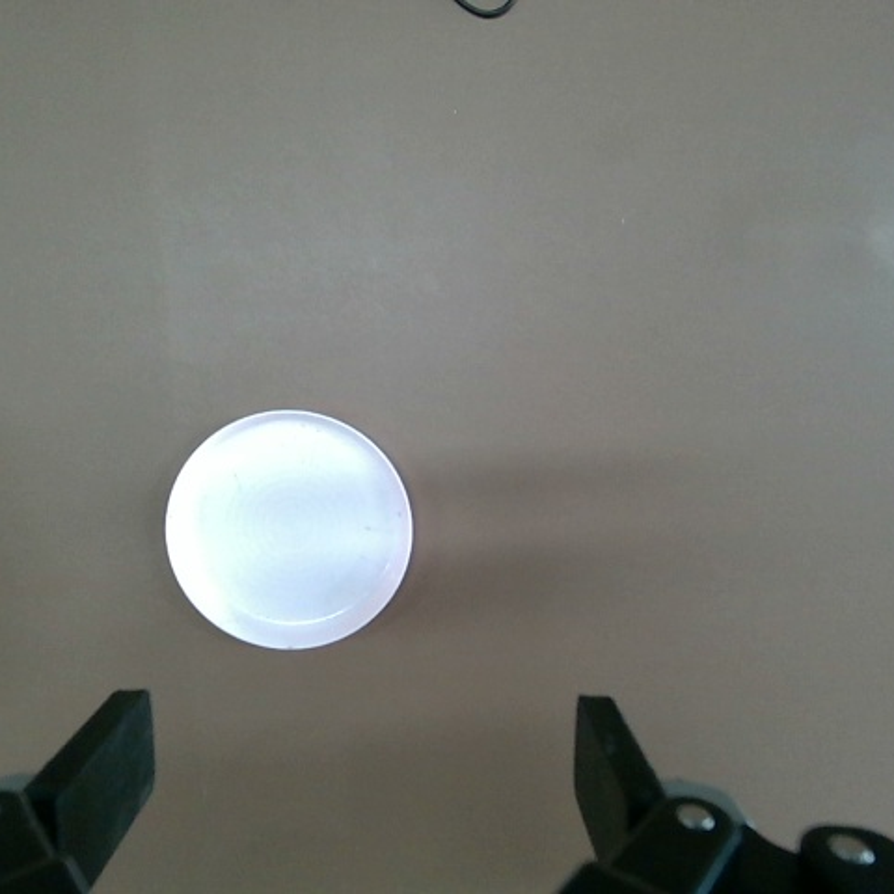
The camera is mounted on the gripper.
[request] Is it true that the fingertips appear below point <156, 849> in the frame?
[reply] No.
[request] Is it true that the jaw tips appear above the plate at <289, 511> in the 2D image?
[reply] No.
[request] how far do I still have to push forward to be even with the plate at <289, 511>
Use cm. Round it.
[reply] About 39 centimetres.
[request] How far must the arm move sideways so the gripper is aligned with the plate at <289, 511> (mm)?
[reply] Estimate: 86 millimetres left.
